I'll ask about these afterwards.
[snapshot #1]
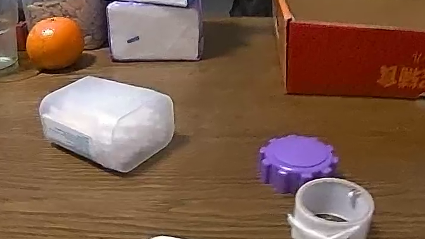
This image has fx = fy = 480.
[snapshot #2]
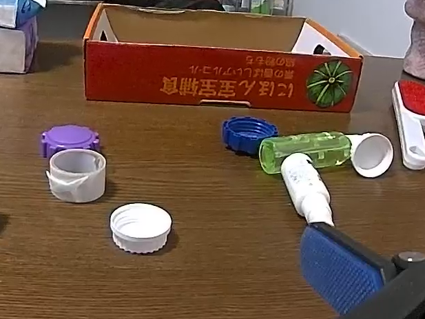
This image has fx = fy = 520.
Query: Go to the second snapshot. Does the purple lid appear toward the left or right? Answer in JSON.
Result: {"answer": "left"}
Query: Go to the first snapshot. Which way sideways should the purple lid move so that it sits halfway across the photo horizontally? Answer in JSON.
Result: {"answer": "left"}
